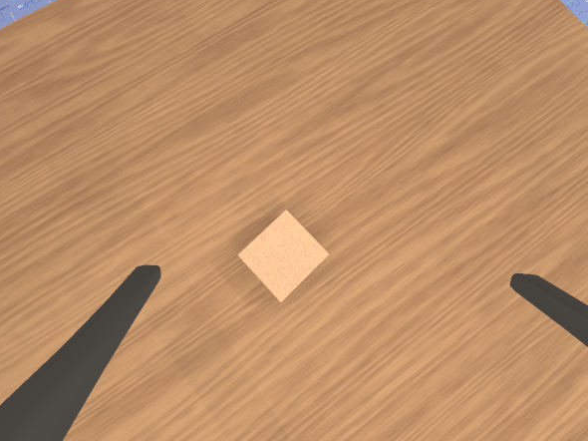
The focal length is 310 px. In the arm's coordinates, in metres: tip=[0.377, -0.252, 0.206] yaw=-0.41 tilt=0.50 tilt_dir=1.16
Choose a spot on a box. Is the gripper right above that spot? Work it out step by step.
Box: pixel (283, 255)
Where the gripper would land: (283, 267)
Error right in the picture ≈ 0.000 m
Error up in the picture ≈ 0.013 m
Picture right, in the arm's axes = (cos(yaw), sin(yaw)) = (cos(-0.41), sin(-0.41)) = (0.917, -0.399)
Picture up, in the arm's axes = (-sin(yaw), cos(yaw)) = (0.399, 0.917)
Move = error right × picture right + error up × picture up = 0.000 × (0.917, -0.399) + 0.013 × (0.399, 0.917) = (0.005, 0.012) m
New position = tip + move = (0.377, -0.252) + (0.005, 0.012) = (0.382, -0.240) m
Distance to move = √(0.005² + 0.012²) = 0.013 m
Lined up (within 0.02 m)? 0.013 < 0.02, so yes
